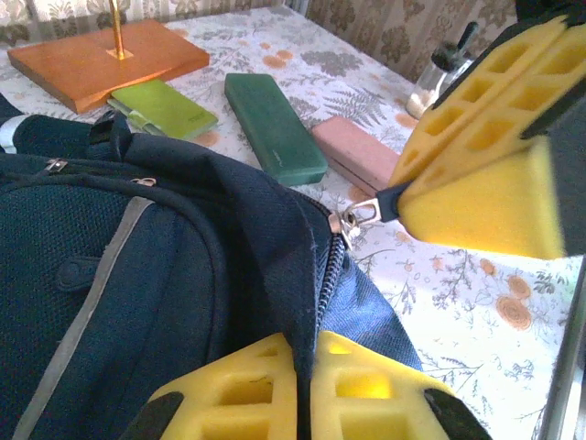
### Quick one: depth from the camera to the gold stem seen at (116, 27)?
About 0.439 m.

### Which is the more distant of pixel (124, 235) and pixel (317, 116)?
Pixel (317, 116).

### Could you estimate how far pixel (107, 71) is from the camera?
About 0.435 m.

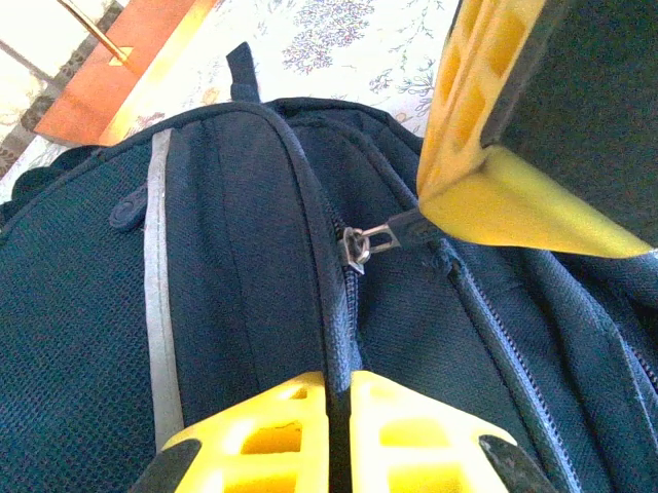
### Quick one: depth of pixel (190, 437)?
About 0.065 m.

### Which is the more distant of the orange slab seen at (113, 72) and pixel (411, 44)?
The orange slab seen at (113, 72).

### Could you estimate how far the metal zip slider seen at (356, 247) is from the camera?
About 0.106 m.

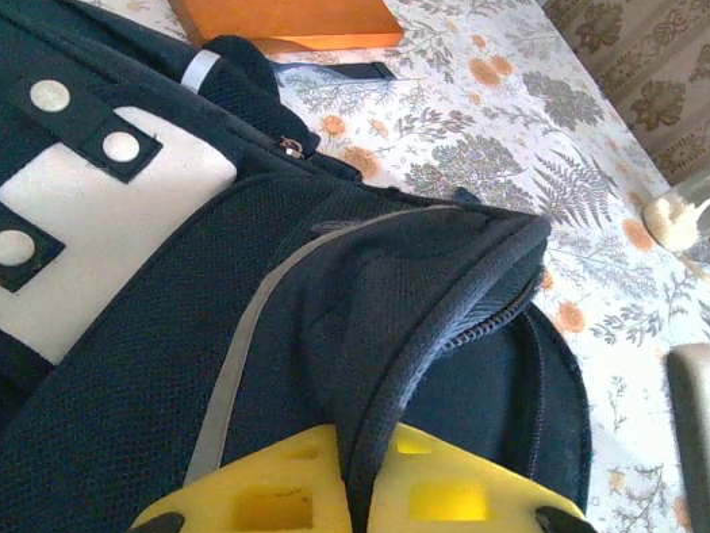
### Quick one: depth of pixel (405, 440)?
About 0.084 m.

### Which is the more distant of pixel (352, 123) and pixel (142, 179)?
Pixel (352, 123).

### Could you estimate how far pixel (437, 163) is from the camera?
About 0.463 m.

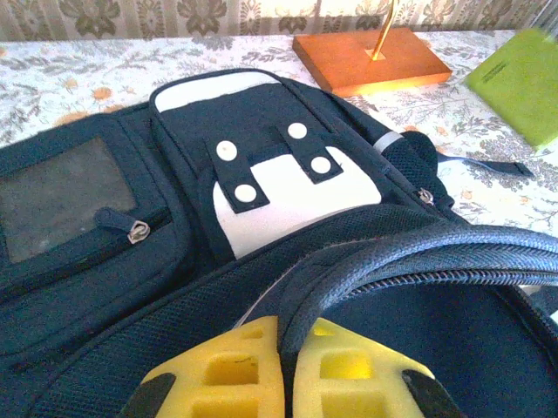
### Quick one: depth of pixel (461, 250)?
About 0.080 m.

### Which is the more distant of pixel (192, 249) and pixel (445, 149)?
Pixel (445, 149).

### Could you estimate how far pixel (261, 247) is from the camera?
About 0.186 m.

